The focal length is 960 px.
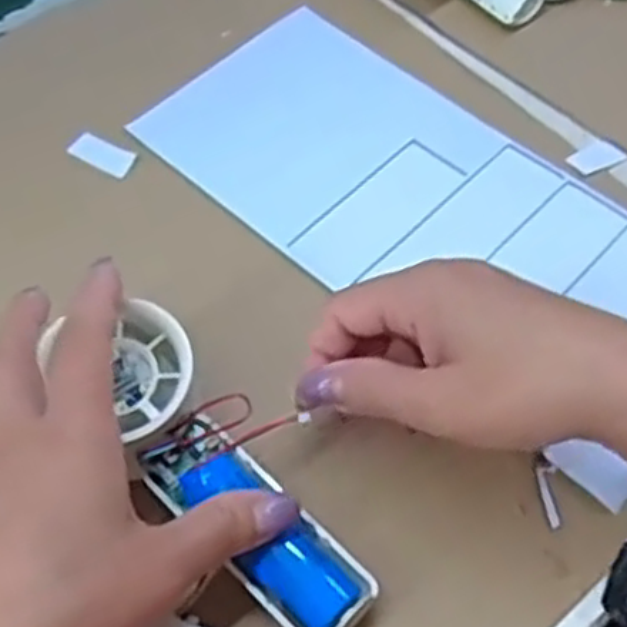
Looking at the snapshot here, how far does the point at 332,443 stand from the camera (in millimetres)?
387

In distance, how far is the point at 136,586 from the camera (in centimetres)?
29.0

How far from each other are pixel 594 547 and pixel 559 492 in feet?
0.081

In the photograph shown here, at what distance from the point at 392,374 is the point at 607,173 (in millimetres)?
192

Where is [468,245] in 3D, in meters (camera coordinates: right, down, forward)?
(0.072, -0.032, 0.442)

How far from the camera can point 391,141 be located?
1.552ft

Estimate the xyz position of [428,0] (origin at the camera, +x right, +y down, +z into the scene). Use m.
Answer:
(0.064, -0.176, 0.526)

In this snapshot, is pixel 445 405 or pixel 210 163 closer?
pixel 445 405

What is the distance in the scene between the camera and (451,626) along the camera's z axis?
13.98 inches

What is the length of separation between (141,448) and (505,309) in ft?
0.461

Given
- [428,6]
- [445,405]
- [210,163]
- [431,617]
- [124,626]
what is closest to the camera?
[124,626]

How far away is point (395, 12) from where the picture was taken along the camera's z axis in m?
0.528

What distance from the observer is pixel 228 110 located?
0.486 meters

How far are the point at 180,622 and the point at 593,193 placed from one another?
267 millimetres

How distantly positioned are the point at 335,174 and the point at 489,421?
18.8 centimetres

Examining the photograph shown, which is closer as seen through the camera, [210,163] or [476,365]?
[476,365]

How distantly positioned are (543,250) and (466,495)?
0.414 ft

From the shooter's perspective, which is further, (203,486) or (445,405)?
(203,486)

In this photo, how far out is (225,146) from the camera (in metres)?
0.475

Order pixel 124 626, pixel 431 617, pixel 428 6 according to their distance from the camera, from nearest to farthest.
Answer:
pixel 124 626, pixel 431 617, pixel 428 6

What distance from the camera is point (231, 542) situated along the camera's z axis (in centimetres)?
32.7

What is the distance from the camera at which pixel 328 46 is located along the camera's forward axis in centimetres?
50.5

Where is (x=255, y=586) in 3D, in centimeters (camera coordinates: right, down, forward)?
(-2.0, 9.6, 34.7)
